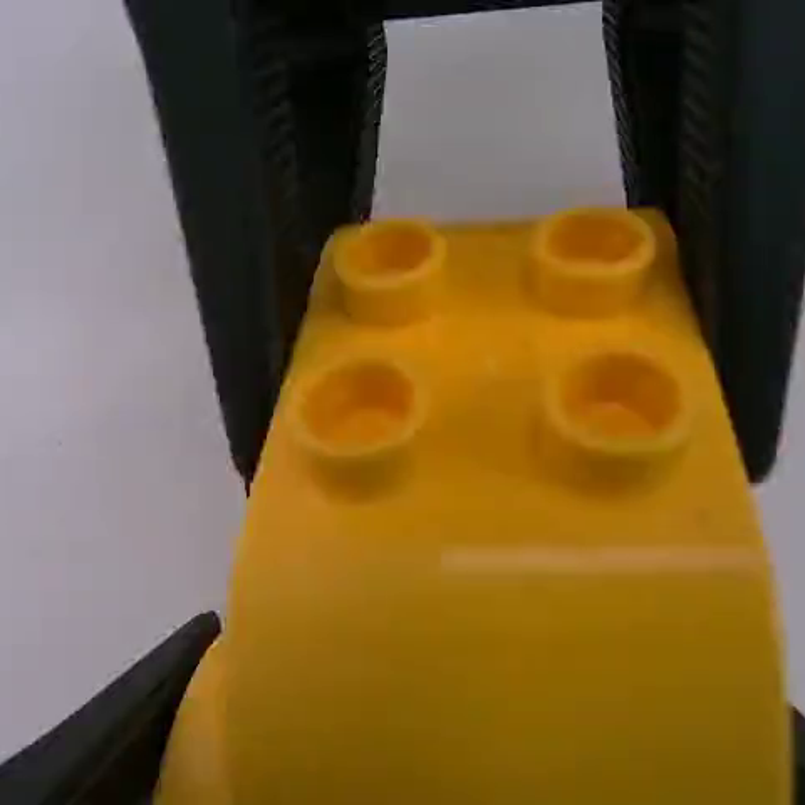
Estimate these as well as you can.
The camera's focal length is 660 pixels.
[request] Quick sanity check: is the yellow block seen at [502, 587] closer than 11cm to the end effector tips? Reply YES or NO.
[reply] YES
